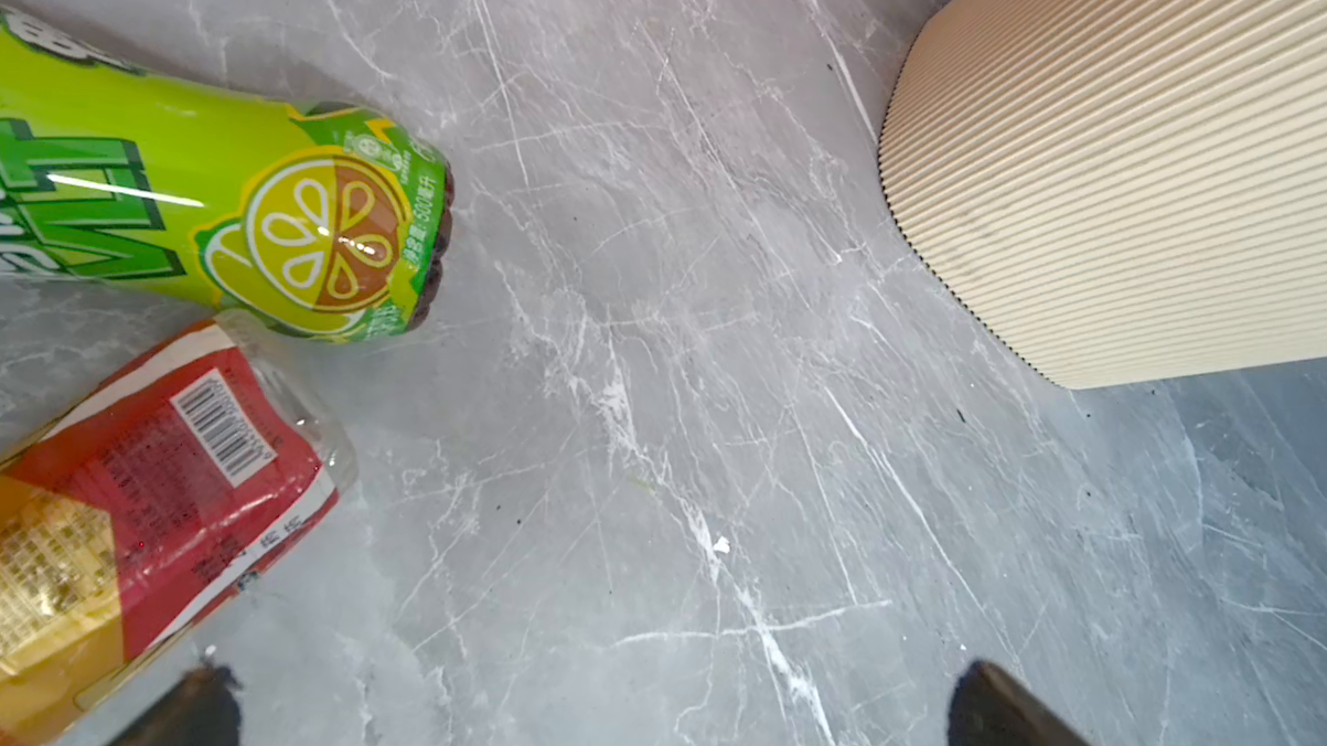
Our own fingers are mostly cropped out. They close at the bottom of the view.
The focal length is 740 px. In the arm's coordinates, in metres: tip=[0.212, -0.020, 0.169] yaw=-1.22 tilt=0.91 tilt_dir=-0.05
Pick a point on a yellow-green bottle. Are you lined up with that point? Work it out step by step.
Yellow-green bottle: at (23, 152)
Going straight down, the gripper lands at: (353, 638)
Error right in the picture ≈ -0.095 m
Error up in the picture ≈ 0.103 m
Picture right, in the arm's axes = (cos(yaw), sin(yaw)) = (cos(-1.22), sin(-1.22)) = (0.344, -0.939)
Picture up, in the arm's axes = (-sin(yaw), cos(yaw)) = (0.939, 0.344)
Move = error right × picture right + error up × picture up = -0.095 × (0.344, -0.939) + 0.103 × (0.939, 0.344) = (0.064, 0.125) m
New position = tip + move = (0.212, -0.020) + (0.064, 0.125) = (0.276, 0.105) m
Distance to move = √(0.064² + 0.125²) = 0.140 m
Lined up (within 0.02 m)? 0.140 ≥ 0.02, so no
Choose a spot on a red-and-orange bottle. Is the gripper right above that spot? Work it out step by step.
Red-and-orange bottle: at (81, 553)
Going straight down, the gripper lands at: (353, 638)
Error right in the picture ≈ -0.069 m
Error up in the picture ≈ 0.021 m
Picture right, in the arm's axes = (cos(yaw), sin(yaw)) = (cos(-1.22), sin(-1.22)) = (0.344, -0.939)
Picture up, in the arm's axes = (-sin(yaw), cos(yaw)) = (0.939, 0.344)
Move = error right × picture right + error up × picture up = -0.069 × (0.344, -0.939) + 0.021 × (0.939, 0.344) = (-0.004, 0.072) m
New position = tip + move = (0.212, -0.020) + (-0.004, 0.072) = (0.208, 0.052) m
Distance to move = √((-0.004)² + 0.072²) = 0.072 m
Lined up (within 0.02 m)? 0.072 ≥ 0.02, so no
